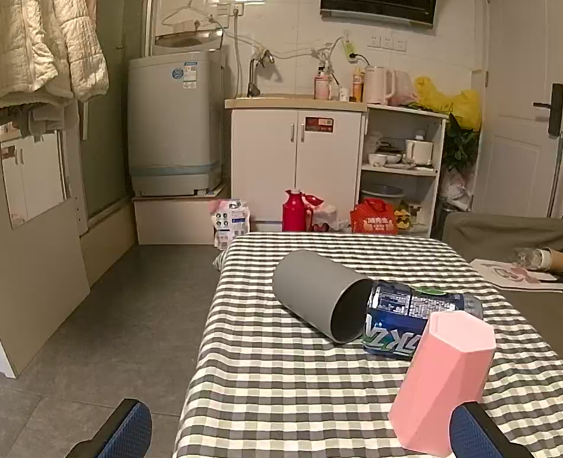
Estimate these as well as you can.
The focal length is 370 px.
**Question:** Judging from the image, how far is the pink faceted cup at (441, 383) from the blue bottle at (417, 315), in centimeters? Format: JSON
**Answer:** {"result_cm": 11}

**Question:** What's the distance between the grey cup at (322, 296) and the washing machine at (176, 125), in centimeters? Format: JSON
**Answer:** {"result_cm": 173}

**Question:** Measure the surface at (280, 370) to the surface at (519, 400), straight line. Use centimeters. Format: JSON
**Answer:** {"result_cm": 23}

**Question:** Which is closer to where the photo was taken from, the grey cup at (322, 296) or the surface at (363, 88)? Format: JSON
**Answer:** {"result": "grey cup at (322, 296)"}

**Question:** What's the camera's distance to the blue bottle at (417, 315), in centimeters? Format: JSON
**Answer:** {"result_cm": 30}

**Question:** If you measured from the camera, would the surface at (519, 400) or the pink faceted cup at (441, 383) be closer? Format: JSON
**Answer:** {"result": "pink faceted cup at (441, 383)"}

